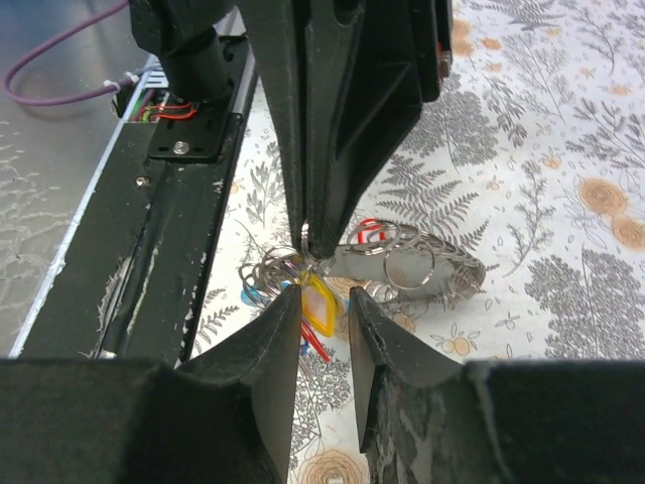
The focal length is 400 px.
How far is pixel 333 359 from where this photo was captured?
280mm

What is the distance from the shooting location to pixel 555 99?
1.349 feet

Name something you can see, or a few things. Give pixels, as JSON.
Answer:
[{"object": "yellow tag", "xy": [317, 308]}, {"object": "keyring", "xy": [408, 264]}, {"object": "red tag", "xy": [372, 228]}]

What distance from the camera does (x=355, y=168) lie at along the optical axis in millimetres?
150

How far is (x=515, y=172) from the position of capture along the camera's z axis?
36.2 cm

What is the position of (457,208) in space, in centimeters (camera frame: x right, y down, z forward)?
(11.4, -3.3, 34.4)

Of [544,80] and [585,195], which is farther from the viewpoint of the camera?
[544,80]

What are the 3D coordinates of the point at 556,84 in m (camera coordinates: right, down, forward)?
(0.250, -0.176, 0.424)

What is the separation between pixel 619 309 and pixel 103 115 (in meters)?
0.51

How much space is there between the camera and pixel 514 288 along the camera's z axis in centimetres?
30.3

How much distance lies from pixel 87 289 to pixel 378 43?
289mm

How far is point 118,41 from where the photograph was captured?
0.49m

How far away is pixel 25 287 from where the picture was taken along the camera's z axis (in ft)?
1.03

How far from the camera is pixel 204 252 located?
328 millimetres

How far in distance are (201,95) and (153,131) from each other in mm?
61

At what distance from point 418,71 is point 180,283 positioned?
0.24 metres

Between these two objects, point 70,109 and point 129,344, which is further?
point 70,109

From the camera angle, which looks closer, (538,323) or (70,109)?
(538,323)
